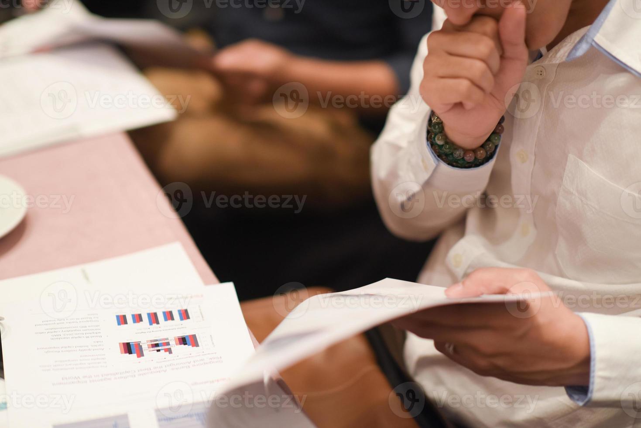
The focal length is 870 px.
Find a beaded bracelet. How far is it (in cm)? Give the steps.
Pixel: (459, 152)
Endpoints: (427, 140), (495, 151)
Size in pixels = √((495 - 427)² + (151 - 140)²) = 69 px
True size ≈ 7.1 cm
Depth = focal length × true size / size in pixels = 870 × 7.1 / 69 = 89.5 cm
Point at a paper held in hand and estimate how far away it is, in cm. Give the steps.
Pixel: (346, 322)
Endpoints: (225, 386), (546, 294)
Size in pixels = √((546 - 225)² + (386 - 294)²) = 334 px
True size ≈ 25.8 cm
Depth = focal length × true size / size in pixels = 870 × 25.8 / 334 = 67.2 cm
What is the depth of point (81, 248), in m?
0.857
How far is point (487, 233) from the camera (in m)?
0.967
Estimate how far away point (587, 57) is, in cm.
81.9
